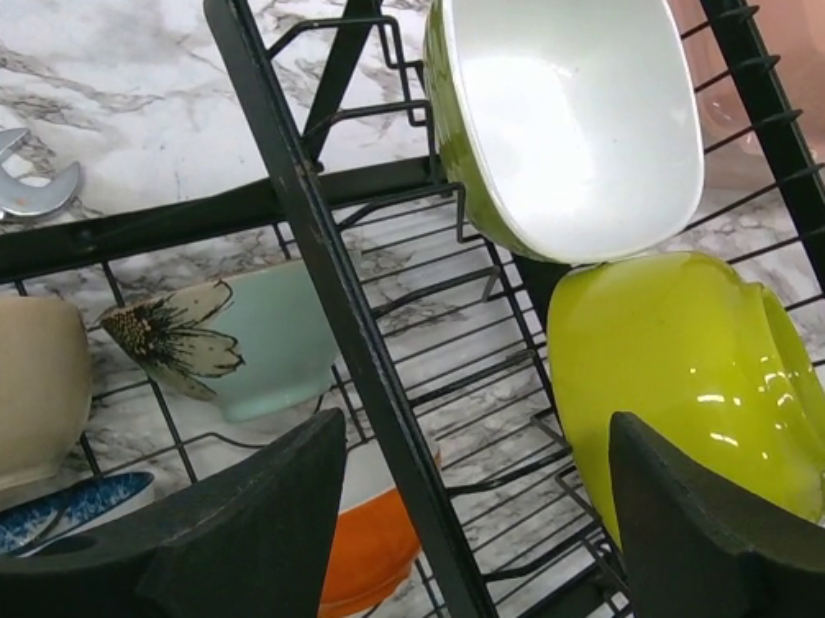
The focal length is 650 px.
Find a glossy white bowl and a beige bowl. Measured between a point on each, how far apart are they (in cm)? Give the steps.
Glossy white bowl: pixel (560, 89), depth ≈ 23.2 cm
Beige bowl: pixel (31, 343), depth ≈ 23.9 cm
Difference in the image plane ≈ 21.8 cm
Depth difference = 23.9 - 23.2 = 0.7 cm
Distance = sqrt(difference in the image plane^2 + depth difference^2) = sqrt(21.8^2 + 0.7^2) = 21.8 cm
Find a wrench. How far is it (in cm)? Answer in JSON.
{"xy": [5, 197], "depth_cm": 32.3}
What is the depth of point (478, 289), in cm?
45.8
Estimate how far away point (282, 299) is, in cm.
26.7
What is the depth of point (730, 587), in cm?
6.9
